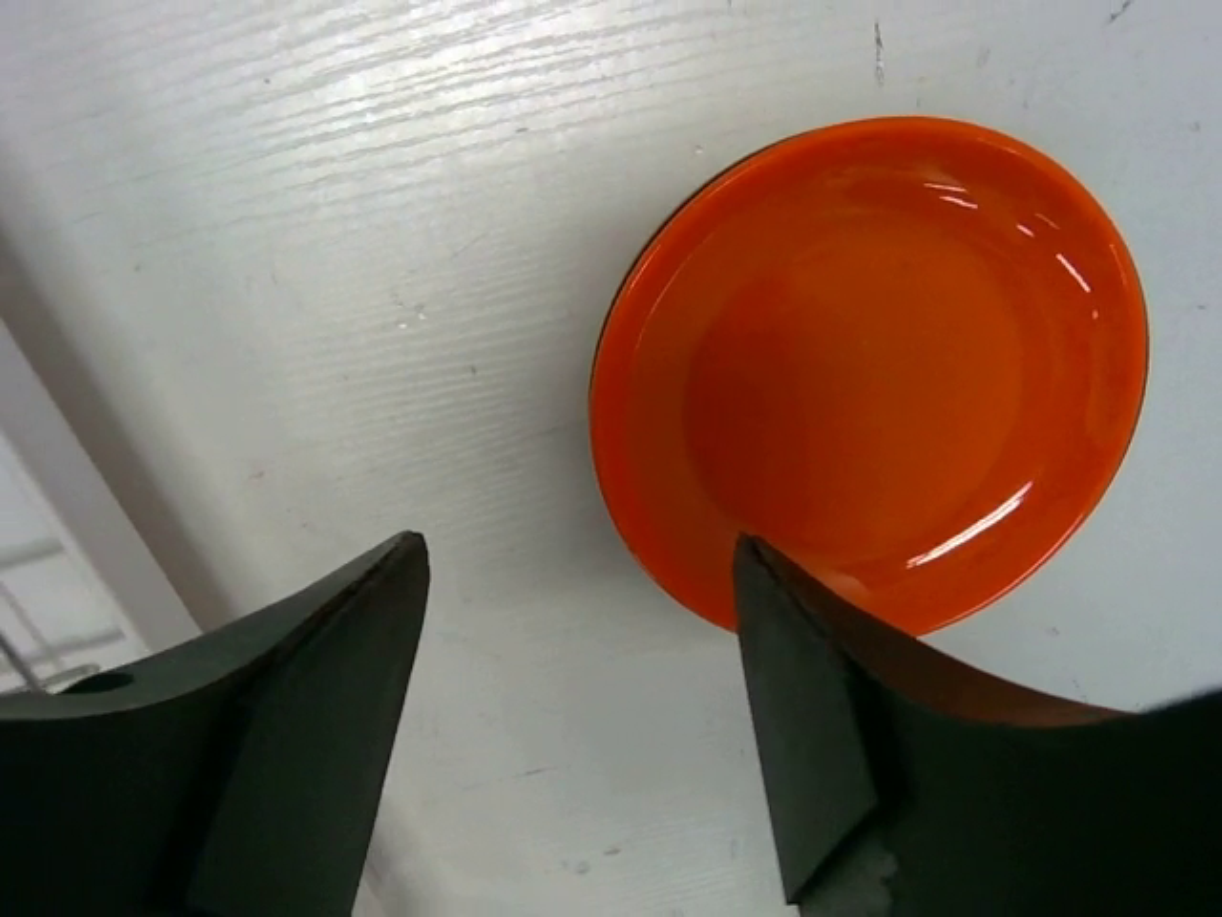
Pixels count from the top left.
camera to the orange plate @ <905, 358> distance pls 21.9cm
